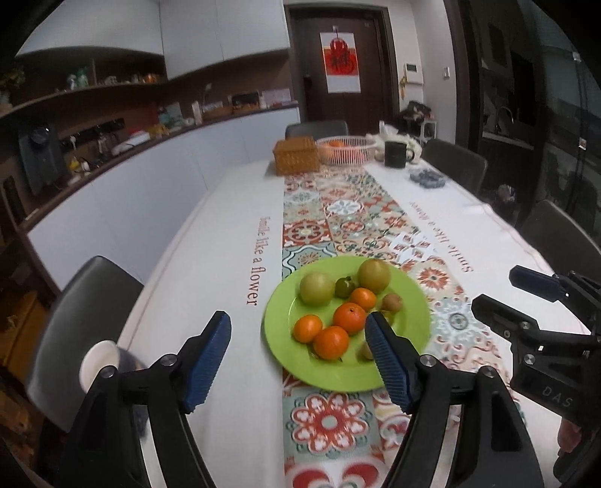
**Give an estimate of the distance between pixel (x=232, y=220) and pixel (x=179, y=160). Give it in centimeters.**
Roughly 120.5 cm

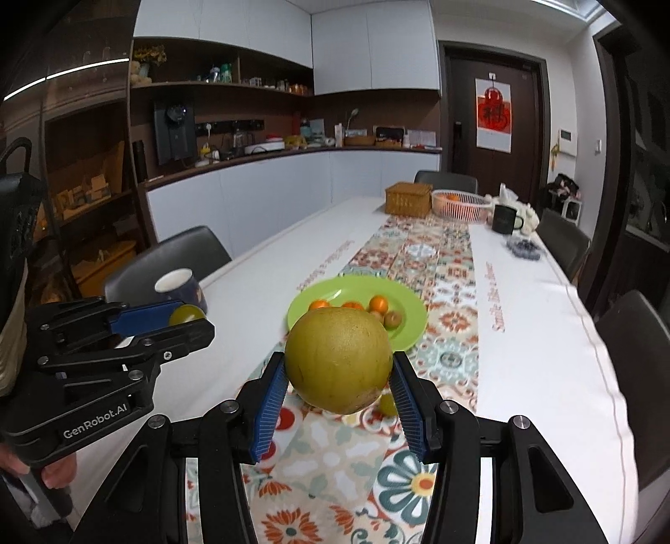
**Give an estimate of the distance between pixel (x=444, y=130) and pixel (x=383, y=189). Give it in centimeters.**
Roughly 76.0 cm

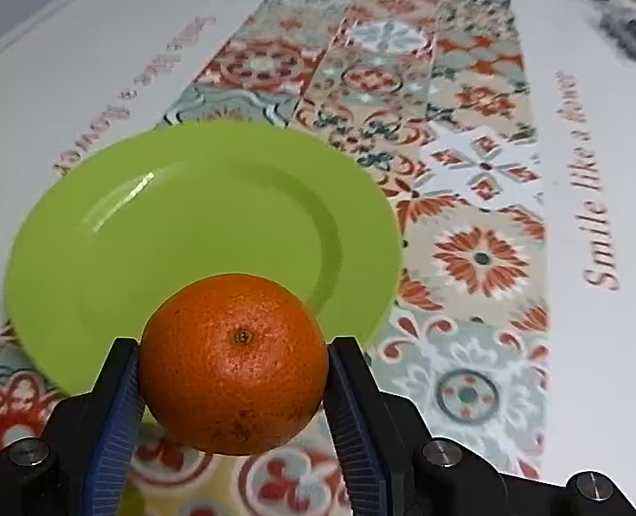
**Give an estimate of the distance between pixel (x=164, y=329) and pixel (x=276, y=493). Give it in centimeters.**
Roughly 14.0 cm

